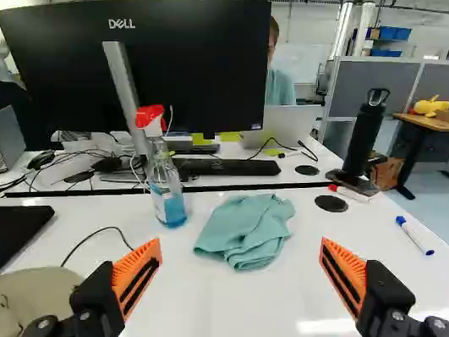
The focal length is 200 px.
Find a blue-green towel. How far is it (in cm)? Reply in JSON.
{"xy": [245, 233], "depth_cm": 42.4}
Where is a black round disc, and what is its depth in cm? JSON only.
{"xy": [330, 203], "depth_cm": 57.9}
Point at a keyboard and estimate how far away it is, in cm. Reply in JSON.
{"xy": [188, 166], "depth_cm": 71.7}
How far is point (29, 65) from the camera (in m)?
0.54
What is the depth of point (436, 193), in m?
2.10
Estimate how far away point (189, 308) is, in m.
0.32
